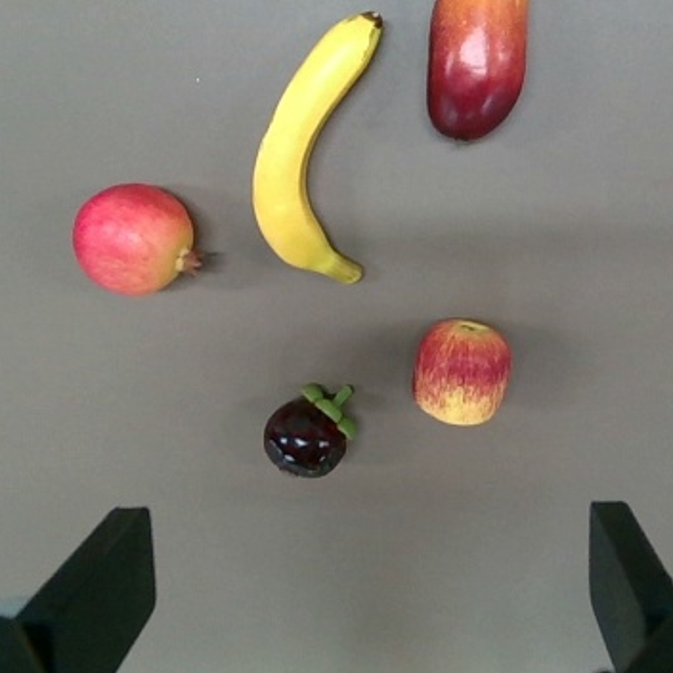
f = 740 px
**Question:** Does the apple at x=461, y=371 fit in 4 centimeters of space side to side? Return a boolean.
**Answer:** False

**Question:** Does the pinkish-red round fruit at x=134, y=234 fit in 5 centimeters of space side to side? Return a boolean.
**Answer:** False

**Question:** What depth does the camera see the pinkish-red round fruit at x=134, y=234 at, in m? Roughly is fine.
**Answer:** 0.49 meters.

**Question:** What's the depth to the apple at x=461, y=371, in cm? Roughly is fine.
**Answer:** 50 centimeters.

